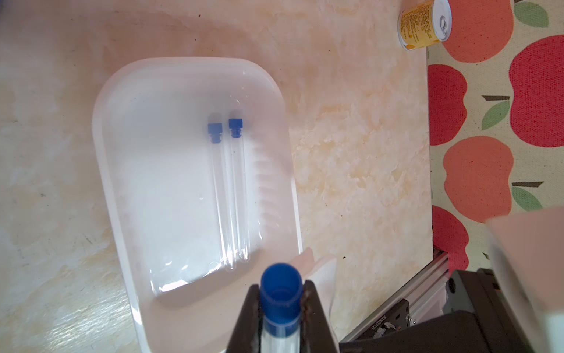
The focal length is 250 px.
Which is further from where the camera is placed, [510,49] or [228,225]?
[510,49]

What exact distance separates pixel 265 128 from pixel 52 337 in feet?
0.837

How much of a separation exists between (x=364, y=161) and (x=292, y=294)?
1.265ft

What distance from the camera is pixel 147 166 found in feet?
0.773

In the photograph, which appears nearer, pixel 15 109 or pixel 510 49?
pixel 15 109

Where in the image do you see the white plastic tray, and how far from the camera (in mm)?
(98, 137), 160 mm

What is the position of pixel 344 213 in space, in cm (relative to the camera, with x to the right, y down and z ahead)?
(10.3, 5.6, 42.1)

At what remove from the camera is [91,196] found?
21.4cm

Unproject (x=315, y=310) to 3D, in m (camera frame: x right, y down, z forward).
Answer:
(0.010, 0.039, 0.082)

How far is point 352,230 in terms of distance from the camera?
1.436 ft

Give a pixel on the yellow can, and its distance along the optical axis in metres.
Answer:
(423,21), 0.429 metres

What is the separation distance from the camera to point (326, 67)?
1.199ft

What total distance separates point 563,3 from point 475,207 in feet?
1.295

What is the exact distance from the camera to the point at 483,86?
539 mm

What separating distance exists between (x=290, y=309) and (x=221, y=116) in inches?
8.98

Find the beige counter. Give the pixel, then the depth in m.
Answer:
[345,128], 0.403 m

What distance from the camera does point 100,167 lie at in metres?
0.163

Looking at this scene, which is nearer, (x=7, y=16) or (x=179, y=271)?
(x=7, y=16)

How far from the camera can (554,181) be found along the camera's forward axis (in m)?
0.492

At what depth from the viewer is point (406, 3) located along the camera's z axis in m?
0.475
